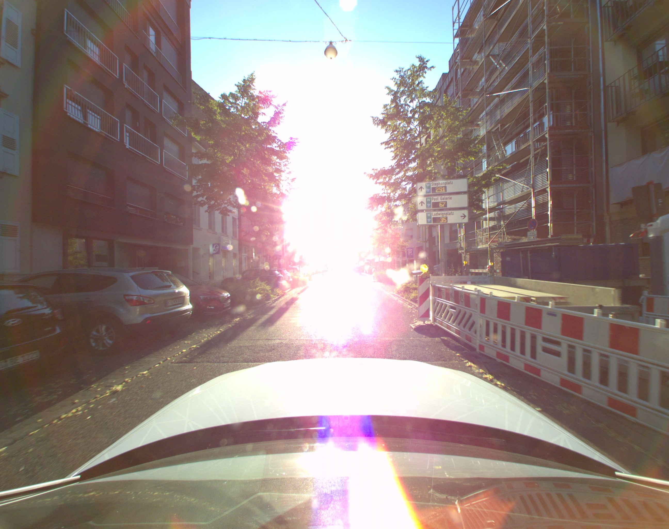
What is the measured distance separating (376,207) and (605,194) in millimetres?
8556

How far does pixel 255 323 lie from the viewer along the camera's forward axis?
7.01 meters

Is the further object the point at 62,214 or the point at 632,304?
the point at 62,214

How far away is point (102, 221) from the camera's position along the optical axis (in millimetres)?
10656

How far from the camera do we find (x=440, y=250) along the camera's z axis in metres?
25.5

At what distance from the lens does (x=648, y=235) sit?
4.46 metres

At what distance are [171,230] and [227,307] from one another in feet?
32.5

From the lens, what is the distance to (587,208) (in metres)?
9.90

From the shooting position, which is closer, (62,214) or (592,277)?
(592,277)

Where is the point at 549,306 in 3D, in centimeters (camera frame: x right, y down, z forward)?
(291, 60, 347)

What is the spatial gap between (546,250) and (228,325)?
8.43m

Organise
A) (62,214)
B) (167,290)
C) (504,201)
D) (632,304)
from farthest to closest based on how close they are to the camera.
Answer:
(504,201), (62,214), (167,290), (632,304)

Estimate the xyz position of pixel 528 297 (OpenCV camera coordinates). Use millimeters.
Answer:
(3159, 567, 4165)

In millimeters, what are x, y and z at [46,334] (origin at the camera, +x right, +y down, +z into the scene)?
(-4152, 996, 3554)

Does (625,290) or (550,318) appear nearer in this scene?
(550,318)

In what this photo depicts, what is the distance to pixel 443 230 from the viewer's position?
2567cm

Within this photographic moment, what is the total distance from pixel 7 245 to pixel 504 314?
13309 millimetres

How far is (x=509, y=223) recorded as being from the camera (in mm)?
12985

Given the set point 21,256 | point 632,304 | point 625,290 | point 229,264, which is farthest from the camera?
point 229,264

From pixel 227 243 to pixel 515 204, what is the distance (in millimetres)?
20926

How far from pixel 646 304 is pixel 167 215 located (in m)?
21.2

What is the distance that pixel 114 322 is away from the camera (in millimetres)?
4618

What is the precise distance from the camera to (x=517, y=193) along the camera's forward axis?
11.0 m
